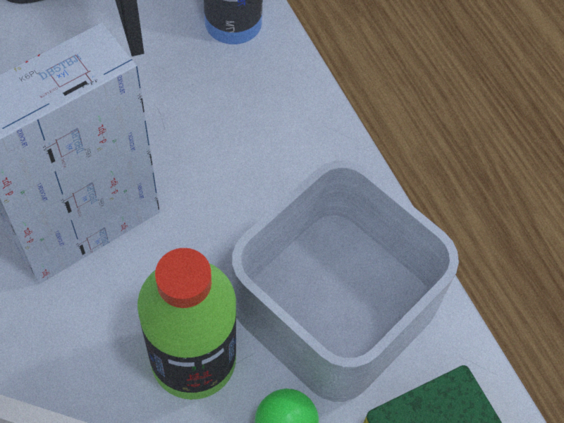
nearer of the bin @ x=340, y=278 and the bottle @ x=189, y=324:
bottle
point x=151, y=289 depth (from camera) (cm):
53.3
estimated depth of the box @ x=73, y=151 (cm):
55.4
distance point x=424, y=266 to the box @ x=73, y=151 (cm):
24.6
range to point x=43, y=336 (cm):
63.5
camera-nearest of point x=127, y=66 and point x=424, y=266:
point x=127, y=66
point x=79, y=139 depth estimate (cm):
54.7
